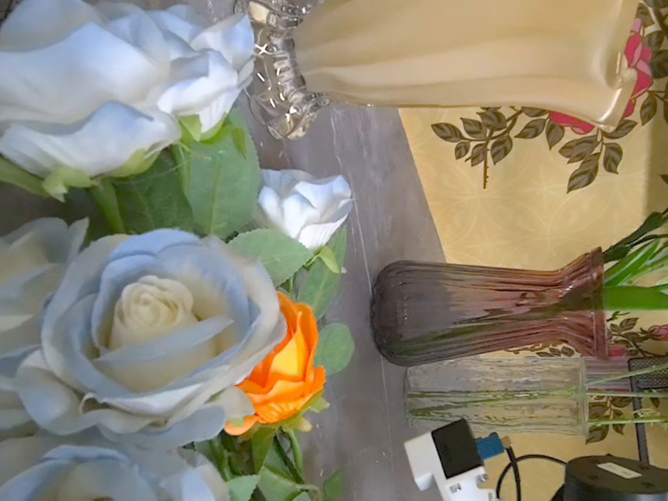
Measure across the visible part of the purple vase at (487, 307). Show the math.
Real span ≈ 7.6 cm
Edges: (486, 267), (490, 351)
Apparent span = √((490 - 486)² + (351 - 267)²) = 84 px
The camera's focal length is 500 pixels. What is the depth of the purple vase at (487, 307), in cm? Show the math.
Distance = focal length · real span / apparent span = 500 · 7.6 / 84 = 45.2 cm
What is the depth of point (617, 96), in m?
0.269
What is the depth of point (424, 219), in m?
0.697
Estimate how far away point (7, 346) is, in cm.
13.9
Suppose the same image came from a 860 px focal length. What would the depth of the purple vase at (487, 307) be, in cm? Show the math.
Distance = focal length · real span / apparent span = 860 · 7.6 / 84 = 77.8 cm
